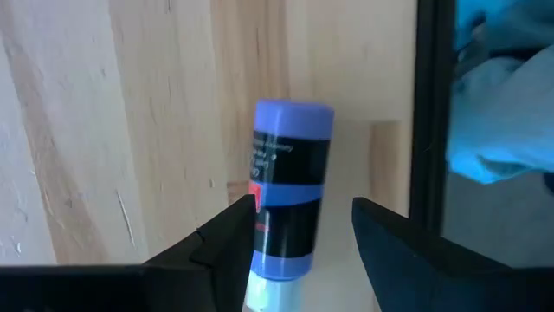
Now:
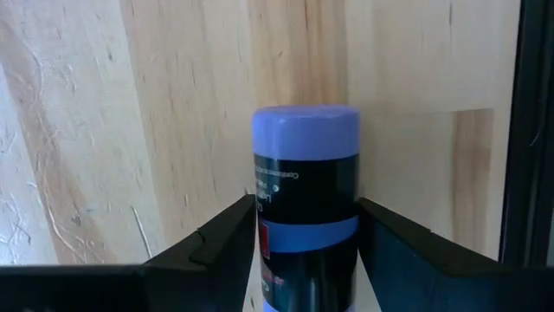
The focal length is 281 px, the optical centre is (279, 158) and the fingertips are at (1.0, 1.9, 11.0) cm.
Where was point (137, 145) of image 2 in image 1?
[121, 141]
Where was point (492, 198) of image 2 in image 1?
[400, 189]
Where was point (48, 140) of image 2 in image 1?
[47, 137]
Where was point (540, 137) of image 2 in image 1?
[435, 143]
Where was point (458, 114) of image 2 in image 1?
[373, 126]
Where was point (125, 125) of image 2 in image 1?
[113, 125]
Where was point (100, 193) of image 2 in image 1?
[90, 180]
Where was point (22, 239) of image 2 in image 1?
[20, 218]
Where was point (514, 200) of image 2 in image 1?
[417, 191]
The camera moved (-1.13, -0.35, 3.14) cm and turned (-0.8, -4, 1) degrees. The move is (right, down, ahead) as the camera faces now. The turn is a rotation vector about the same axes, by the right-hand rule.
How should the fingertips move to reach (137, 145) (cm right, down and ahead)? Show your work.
In image 1: (121, 141)
Lens distortion: small
With the camera's turn undone = (121, 141) rotated by (0.8, 4, -1) degrees = (145, 140)
Parallax in x = 145 - 137 = 8 px, too small to triangulate
Depth ~ 10.7 cm
Right of the camera = (x - centre x) * depth / focal length = (137 - 279) * 10.7 / 281 = -5.4 cm
Down from the camera = (y - centre y) * depth / focal length = (145 - 158) * 10.7 / 281 = -0.5 cm
Offset = (right, down, depth) - fingertips = (-5.4, -0.5, 10.7) - (1.0, 1.9, 11.0) = (-6.4, -2.4, -0.3) cm
Would closing now pinch that exact spot? no
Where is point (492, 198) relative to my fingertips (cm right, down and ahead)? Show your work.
In image 1: (400, 189)
Lens distortion: small
With the camera's turn undone = (400, 189) rotated by (0.8, 4, -1) degrees = (424, 184)
Parallax in x = 424 - 492 = -68 px
Pixels from centre = 424 - 279 = 145 px
Depth = (focal length * move right - pixels from centre * move ahead) / parallax = (281 * (-1.13) - 145 * 3.14) / (-68) = (-317.53 - 455.3) / (-68) = -772.83 / (-68) = 11.4 cm
Right of the camera ~ 8.8 cm
Down from the camera ~ 1.6 cm
Offset = (right, down, depth) - fingertips = (8.8, 1.6, 11.4) - (1.0, 1.9, 11.0) = (7.8, -0.3, 0.4) cm
Would closing now pinch that exact spot? no
